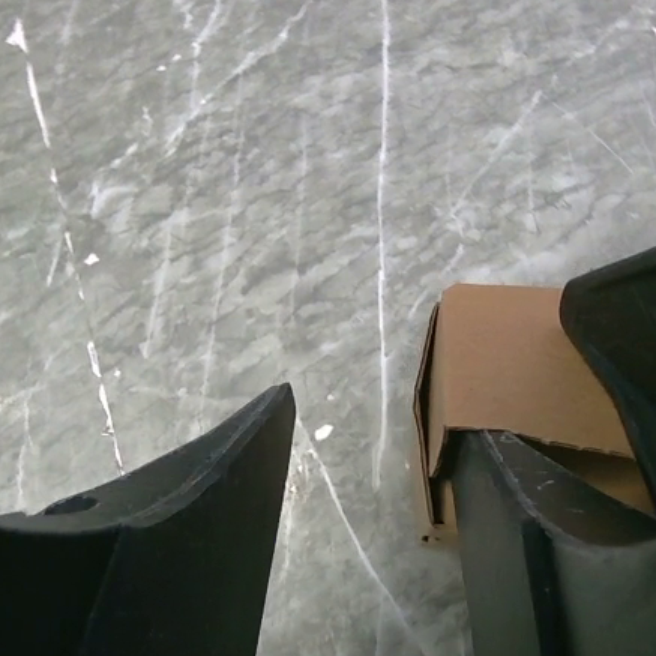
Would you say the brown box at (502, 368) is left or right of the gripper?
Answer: Right
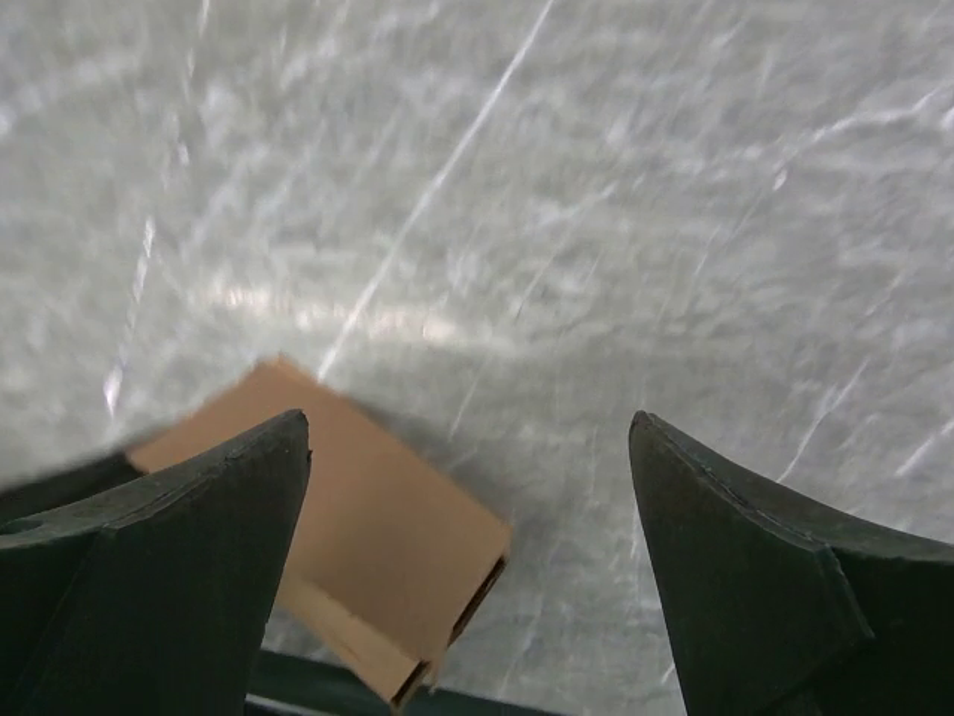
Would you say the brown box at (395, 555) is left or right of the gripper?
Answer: Left
